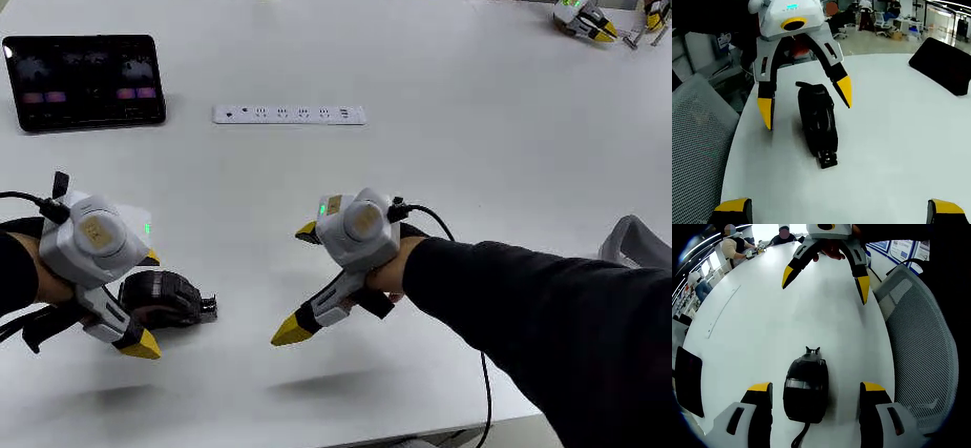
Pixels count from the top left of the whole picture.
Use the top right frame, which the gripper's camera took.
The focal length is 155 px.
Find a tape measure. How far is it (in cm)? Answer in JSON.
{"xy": [817, 121], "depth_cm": 20.5}
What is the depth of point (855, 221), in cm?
15.6
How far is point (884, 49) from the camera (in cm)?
287.1
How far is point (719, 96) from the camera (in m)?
0.30
